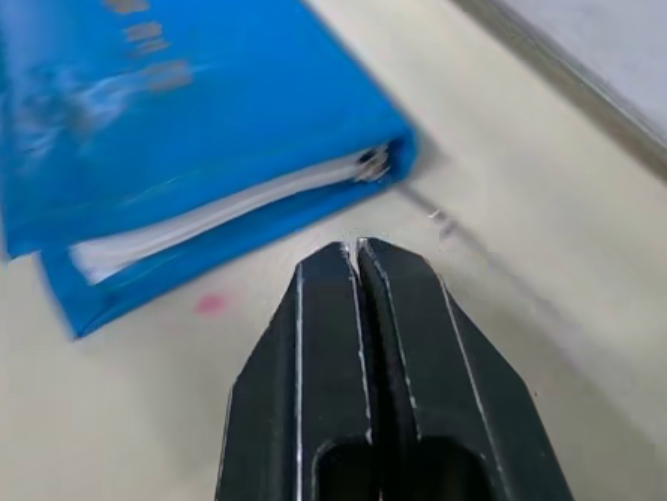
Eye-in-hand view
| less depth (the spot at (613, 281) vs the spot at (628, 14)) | the spot at (613, 281) |
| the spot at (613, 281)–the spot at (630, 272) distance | 0.2 in |
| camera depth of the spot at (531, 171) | 5.7 in |
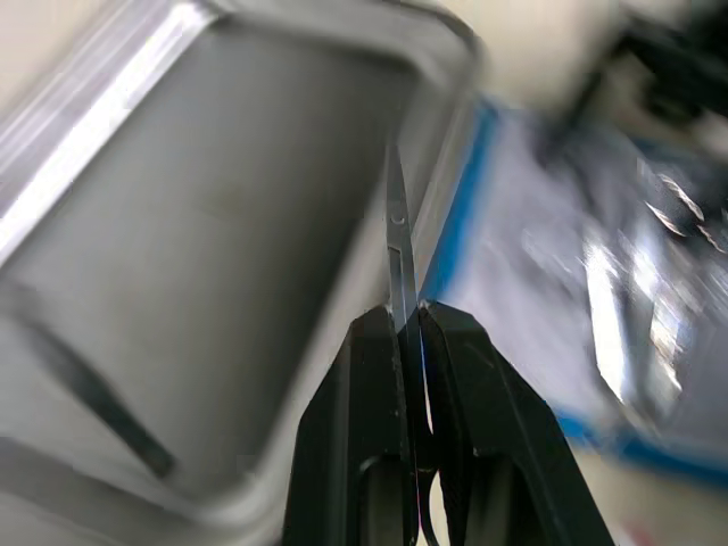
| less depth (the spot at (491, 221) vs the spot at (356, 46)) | the spot at (491, 221) |
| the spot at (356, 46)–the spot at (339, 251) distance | 5.8 in |
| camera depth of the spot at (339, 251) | 8.8 in |
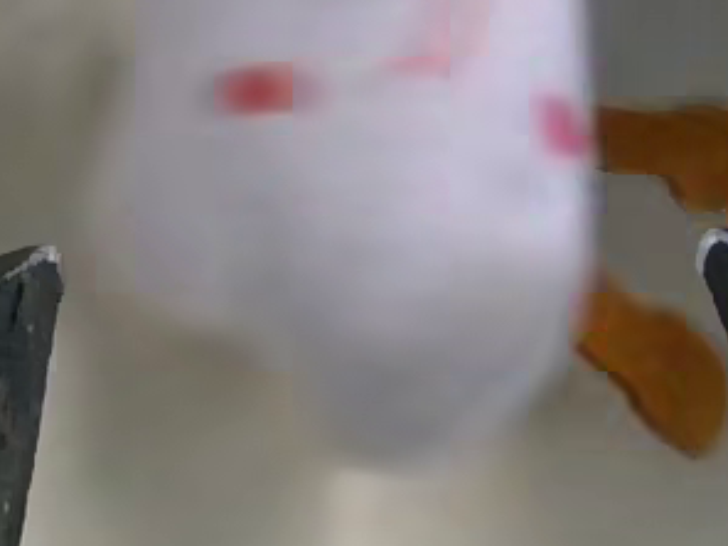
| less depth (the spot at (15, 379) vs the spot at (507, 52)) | the spot at (15, 379) |
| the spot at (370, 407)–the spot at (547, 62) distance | 1.9 in |
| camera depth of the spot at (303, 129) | 3.9 in |
